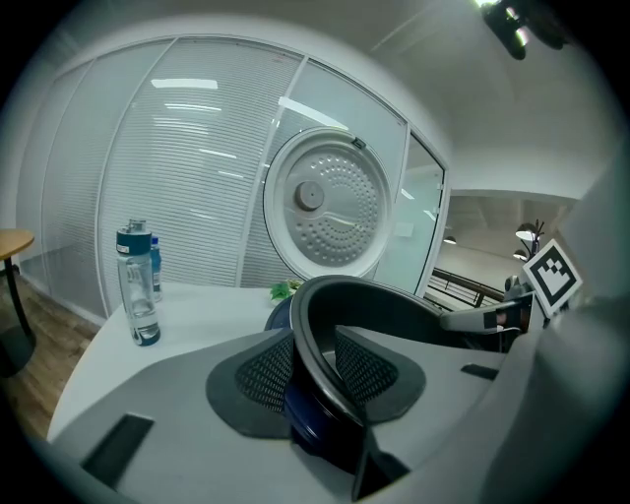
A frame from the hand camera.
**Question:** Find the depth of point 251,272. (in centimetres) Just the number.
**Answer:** 87.7

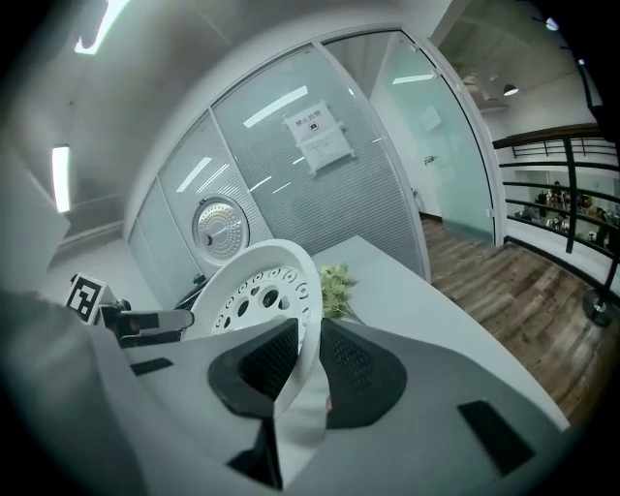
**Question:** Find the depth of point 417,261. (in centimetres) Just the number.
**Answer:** 106.6

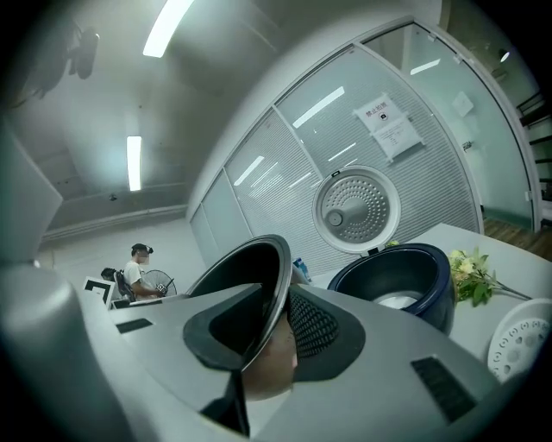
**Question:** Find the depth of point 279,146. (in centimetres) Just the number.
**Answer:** 120.6

